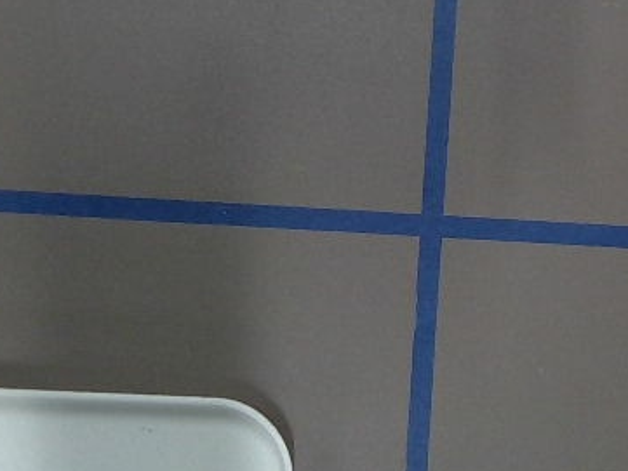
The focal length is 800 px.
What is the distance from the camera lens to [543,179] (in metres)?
0.357

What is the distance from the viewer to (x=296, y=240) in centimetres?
36.0

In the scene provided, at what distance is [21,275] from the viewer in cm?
36.4

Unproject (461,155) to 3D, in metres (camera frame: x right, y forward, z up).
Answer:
(0.067, 0.358, 0.036)

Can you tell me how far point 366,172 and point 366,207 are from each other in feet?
0.051

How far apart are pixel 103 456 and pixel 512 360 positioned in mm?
187

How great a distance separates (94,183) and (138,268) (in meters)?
0.042

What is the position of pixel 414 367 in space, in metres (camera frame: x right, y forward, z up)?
(0.046, 0.358, -0.060)

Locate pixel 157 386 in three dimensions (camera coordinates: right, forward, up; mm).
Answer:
(-69, 361, -68)

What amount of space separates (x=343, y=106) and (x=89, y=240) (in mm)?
127

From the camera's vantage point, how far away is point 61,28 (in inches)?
14.35

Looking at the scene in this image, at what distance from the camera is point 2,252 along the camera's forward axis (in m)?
0.364

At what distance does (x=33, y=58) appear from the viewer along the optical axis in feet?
1.196

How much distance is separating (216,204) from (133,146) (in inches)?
1.76

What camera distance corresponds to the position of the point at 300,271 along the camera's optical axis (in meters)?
0.360

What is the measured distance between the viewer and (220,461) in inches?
14.03

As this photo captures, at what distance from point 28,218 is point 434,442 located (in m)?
0.206

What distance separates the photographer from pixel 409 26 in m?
0.359
